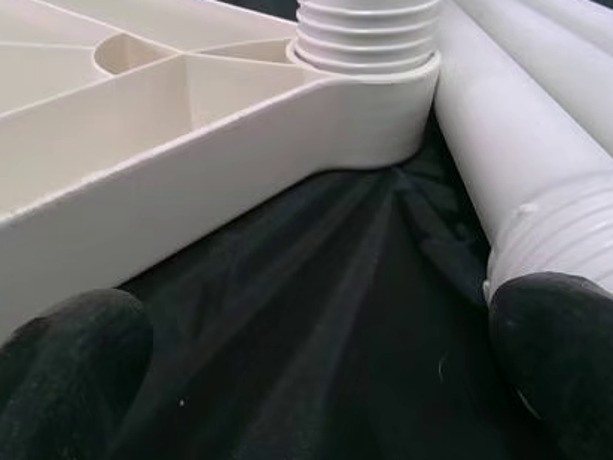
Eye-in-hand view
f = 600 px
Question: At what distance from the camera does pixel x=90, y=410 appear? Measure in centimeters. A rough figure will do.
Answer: 7 centimeters.

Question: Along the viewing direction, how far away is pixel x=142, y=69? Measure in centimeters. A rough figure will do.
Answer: 21 centimeters.

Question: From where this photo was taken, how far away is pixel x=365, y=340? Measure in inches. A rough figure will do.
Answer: 6 inches.

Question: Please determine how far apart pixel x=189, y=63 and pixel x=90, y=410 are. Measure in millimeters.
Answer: 177 millimeters.

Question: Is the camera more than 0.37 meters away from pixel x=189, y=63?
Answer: Nope.

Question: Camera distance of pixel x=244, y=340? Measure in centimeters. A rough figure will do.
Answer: 16 centimeters.

